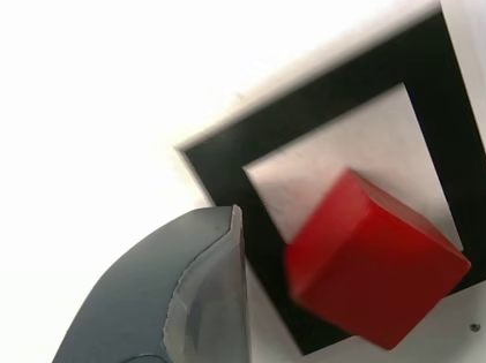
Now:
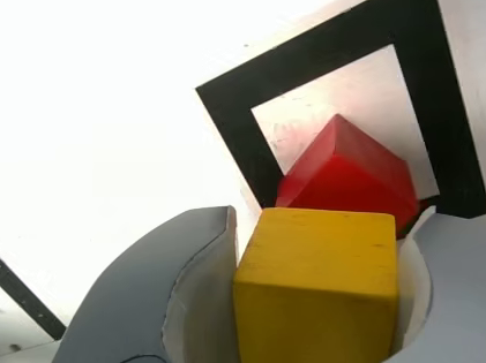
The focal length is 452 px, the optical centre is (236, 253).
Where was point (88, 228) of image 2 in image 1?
[38, 333]
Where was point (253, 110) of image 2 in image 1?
[245, 168]
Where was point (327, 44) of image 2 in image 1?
[330, 88]
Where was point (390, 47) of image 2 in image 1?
[401, 87]
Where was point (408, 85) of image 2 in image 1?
[424, 133]
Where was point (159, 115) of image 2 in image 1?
[131, 184]
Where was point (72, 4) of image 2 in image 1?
[19, 55]
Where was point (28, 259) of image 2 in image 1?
out of view
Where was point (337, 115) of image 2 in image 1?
[348, 169]
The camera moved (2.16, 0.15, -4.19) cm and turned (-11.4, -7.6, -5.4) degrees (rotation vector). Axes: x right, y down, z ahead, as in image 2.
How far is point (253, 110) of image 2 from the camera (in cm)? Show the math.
In image 1: (245, 168)
Lens distortion: small
With the camera's turn undone = (245, 168) rotated by (11.4, 7.6, 5.4) degrees = (321, 72)
Shift in x = 321 - 253 = 68 px
Pixels from centre = 321 - 236 = 85 px
Depth = (focal length · move right - pixels from centre · move ahead) / shift = (452 · 2.16 - 85 · (-4.19)) / 68 = (976.32 - (-356.15)) / 68 = 1332.47 / 68 = 19.6 cm
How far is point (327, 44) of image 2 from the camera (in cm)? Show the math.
In image 1: (330, 88)
Lens distortion: small
With the camera's turn undone = (330, 88) rotated by (11.4, 7.6, 5.4) degrees = (430, -19)
Shift in x = 430 - 327 = 103 px
Pixels from centre = 430 - 236 = 194 px
Depth = (focal length · move right - pixels from centre · move ahead) / shift = (452 · 2.16 - 194 · (-4.19)) / 103 = (976.32 - (-812.86)) / 103 = 1789.18 / 103 = 17.4 cm
